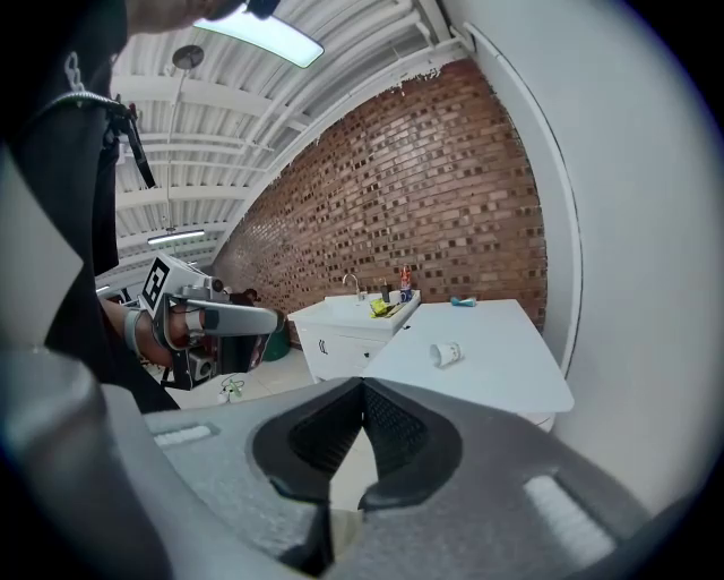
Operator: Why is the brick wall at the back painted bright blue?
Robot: It isn't blue; it's reddish-brown.
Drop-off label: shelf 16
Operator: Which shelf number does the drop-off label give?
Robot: The label gives shelf 16.
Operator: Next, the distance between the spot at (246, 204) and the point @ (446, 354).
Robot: 3623 millimetres
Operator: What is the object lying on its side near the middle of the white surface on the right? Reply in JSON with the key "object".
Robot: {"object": "white cup"}
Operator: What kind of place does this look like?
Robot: It looks like an indoor room with a brick wall, a sink and a white metal-beamed ceiling.
